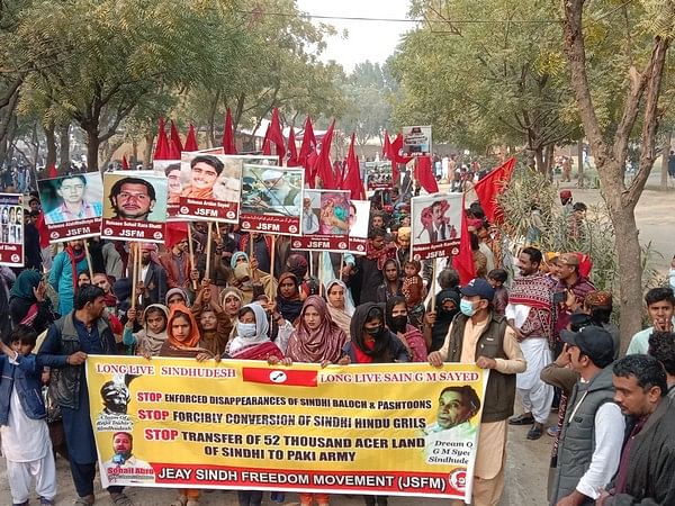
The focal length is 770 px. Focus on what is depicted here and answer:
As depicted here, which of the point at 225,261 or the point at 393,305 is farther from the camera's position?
the point at 225,261

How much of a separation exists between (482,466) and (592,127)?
3.82 meters

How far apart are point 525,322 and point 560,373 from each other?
6.98 ft

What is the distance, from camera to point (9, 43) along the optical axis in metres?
12.8

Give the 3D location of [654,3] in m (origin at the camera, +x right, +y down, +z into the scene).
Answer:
(2.78, -2.19, 6.75)

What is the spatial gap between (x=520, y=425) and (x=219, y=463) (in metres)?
3.13

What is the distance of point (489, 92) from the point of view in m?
17.2

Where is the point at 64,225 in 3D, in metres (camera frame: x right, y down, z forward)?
(-2.30, -0.23, 6.47)

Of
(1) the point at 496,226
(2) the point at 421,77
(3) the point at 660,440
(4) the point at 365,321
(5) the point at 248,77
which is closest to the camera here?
(3) the point at 660,440

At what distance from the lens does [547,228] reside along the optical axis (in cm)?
1040

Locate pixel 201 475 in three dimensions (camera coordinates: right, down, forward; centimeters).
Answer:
(-91, 149, 516)

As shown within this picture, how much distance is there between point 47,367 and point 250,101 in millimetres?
36716

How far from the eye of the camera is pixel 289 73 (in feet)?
116

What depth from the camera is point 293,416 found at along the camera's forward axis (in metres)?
5.07

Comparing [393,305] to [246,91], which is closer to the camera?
[393,305]

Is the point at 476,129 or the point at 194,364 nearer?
the point at 194,364

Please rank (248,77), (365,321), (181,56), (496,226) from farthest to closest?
1. (248,77)
2. (181,56)
3. (496,226)
4. (365,321)

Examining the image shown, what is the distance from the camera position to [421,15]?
81.7 ft

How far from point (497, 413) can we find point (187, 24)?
1259cm

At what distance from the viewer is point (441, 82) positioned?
20.0 m

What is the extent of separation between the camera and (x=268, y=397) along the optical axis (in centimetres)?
507

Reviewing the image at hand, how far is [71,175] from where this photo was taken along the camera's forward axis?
653 cm

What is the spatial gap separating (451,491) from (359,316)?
1.30m
